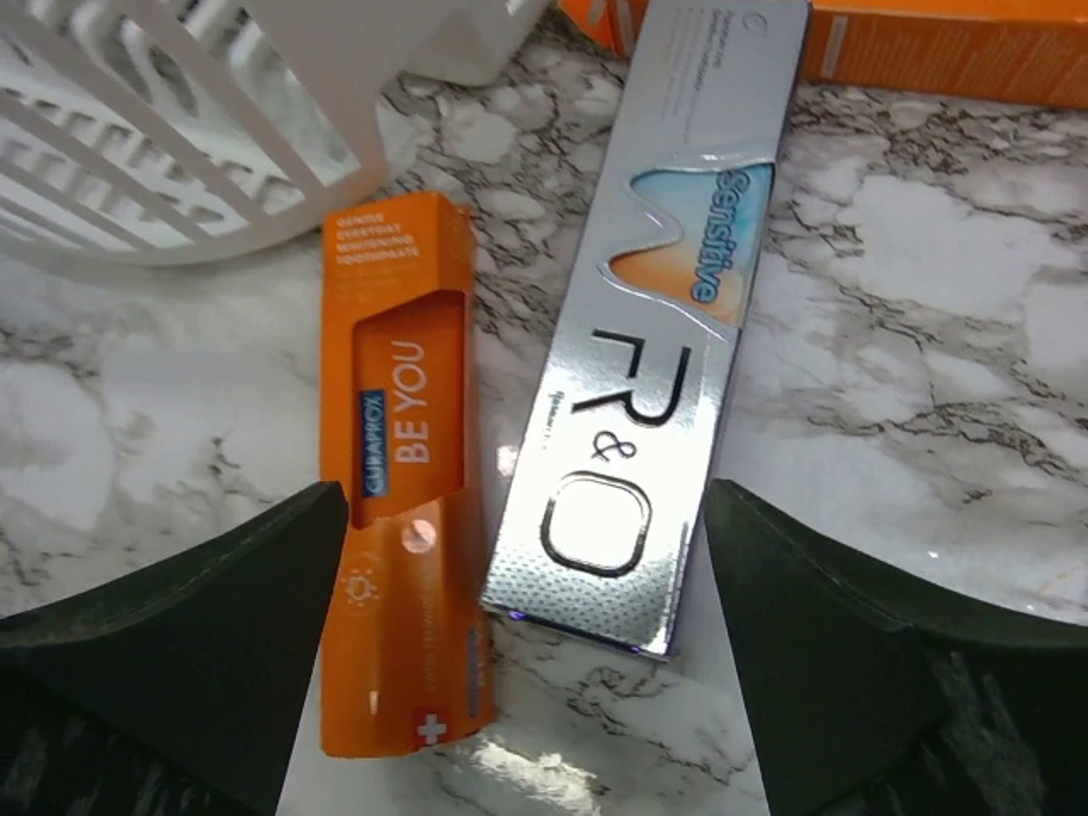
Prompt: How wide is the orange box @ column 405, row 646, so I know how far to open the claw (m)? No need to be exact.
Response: It measures about 0.04 m.

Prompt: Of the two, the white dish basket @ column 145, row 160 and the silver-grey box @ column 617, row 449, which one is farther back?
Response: That's the white dish basket.

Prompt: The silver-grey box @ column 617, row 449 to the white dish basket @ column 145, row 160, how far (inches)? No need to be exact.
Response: Around 9 in.

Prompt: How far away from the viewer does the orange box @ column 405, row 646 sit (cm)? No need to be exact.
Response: The camera is 17 cm from the orange box @ column 405, row 646.

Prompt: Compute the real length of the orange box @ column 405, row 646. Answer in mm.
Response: 155 mm end to end.

